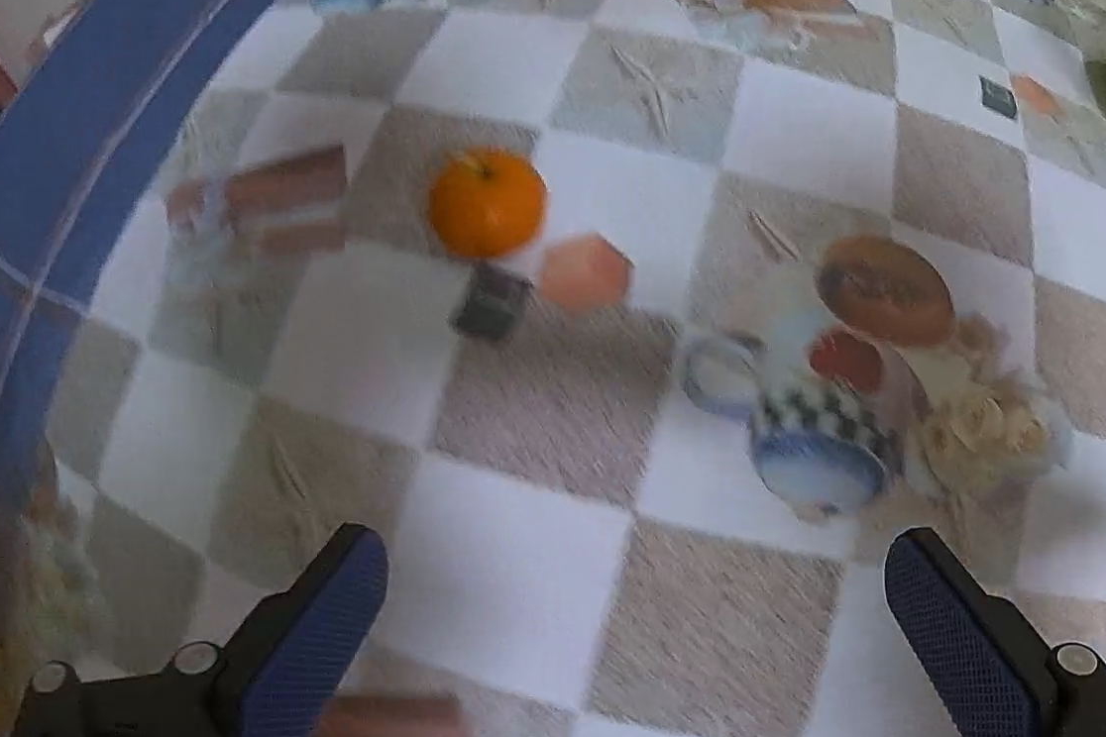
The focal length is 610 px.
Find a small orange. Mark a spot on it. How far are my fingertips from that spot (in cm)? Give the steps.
Where the fingertips would meet: pixel (631, 508), depth ≈ 13.1 cm
Small orange: pixel (487, 200), depth ≈ 17.6 cm
Ahead = object depth − fingertip depth = 17.6 − 13.1 = 4.5 cm
Right of the fingertips ≈ -4.4 cm
Down from the fingertips ≈ -8.0 cm
Straight-line distance = √(ahead² + right² + down²) = √(4.5² + (-4.4)² + (-8.0)²) = 10.2 cm
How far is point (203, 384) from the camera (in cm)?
18.1
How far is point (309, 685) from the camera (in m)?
0.07
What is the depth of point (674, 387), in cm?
18.7
